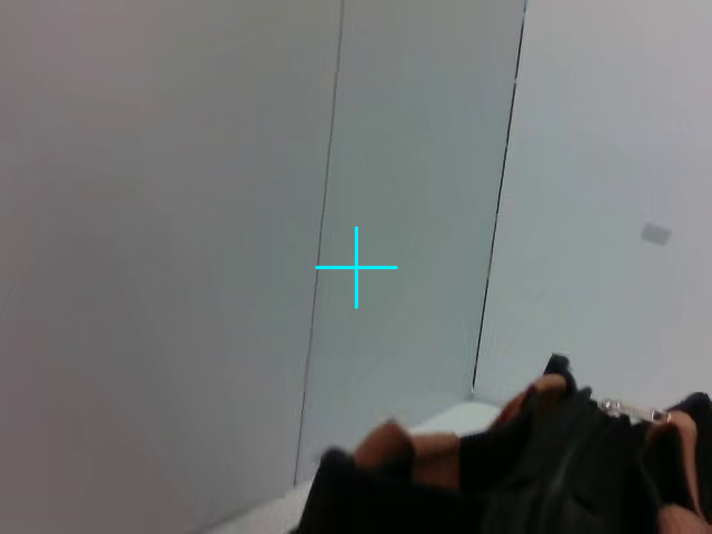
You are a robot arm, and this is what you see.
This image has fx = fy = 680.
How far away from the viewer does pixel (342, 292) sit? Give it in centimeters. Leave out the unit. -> 62.8
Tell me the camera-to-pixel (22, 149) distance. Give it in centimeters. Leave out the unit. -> 35.0
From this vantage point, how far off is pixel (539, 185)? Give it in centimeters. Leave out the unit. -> 88.1
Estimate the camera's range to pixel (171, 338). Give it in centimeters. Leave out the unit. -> 46.1
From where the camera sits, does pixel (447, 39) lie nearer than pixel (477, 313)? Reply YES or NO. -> YES
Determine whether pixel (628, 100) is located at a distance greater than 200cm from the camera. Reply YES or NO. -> NO
